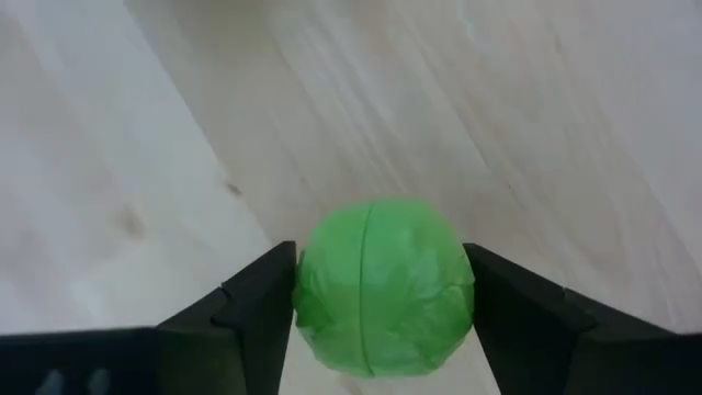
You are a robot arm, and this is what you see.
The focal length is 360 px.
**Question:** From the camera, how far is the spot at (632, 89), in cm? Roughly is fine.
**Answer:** 14 cm

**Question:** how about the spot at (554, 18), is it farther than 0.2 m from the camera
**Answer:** no

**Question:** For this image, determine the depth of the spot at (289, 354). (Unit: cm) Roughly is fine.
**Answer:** 16 cm

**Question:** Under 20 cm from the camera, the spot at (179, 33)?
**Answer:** yes

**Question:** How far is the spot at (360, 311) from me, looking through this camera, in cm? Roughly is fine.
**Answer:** 9 cm

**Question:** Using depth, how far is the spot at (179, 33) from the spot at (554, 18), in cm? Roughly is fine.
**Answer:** 15 cm

